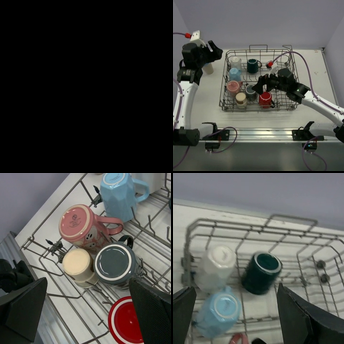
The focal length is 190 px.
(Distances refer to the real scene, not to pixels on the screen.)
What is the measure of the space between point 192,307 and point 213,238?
0.44m

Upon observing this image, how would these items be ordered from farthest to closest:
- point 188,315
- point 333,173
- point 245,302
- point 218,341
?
point 333,173, point 245,302, point 218,341, point 188,315

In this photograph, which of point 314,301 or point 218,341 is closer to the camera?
point 218,341

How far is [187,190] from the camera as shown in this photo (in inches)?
22.06

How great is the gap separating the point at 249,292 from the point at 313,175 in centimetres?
40.9

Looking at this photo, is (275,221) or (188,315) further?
(275,221)

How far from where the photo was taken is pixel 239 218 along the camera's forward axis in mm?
643

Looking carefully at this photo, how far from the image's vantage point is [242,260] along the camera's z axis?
22.63 inches

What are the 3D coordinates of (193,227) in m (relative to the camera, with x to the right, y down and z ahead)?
(-0.137, -0.065, 0.392)

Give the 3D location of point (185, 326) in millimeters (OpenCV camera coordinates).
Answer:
(-51, 47, 124)

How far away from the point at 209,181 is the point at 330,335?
569 millimetres

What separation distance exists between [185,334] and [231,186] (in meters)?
0.53

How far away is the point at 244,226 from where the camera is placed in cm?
63.4

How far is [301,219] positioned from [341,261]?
21.9 centimetres

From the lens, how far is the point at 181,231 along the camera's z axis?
0.53 m

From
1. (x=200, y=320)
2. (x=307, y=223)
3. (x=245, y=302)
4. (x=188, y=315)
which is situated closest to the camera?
(x=188, y=315)

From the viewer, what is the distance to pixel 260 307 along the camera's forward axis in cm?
53.3

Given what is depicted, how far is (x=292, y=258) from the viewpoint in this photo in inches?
26.08

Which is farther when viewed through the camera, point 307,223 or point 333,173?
point 307,223

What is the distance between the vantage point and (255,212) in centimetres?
68.9

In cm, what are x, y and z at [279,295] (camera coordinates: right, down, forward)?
(1.6, 2.9, 14.4)

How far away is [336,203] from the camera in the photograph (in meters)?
0.75

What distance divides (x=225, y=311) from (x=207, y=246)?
25.9 cm
